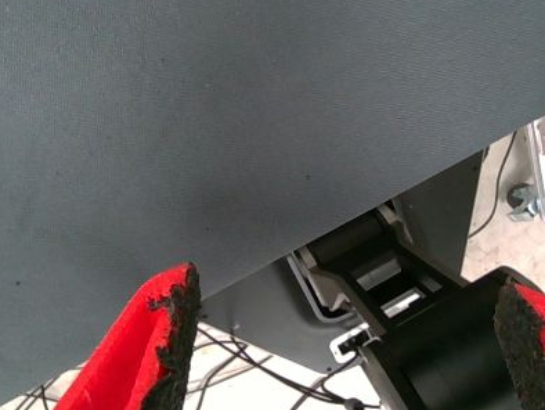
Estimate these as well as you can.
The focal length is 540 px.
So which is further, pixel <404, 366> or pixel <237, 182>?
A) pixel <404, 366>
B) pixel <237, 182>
A
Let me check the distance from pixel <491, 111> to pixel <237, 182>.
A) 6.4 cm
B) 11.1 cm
B
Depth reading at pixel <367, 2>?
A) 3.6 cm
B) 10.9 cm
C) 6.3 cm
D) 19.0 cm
D
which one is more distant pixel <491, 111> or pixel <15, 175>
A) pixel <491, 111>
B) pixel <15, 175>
A
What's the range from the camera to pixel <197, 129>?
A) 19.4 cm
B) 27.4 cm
A
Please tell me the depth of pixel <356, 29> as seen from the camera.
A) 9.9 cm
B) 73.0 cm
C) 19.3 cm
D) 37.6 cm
C
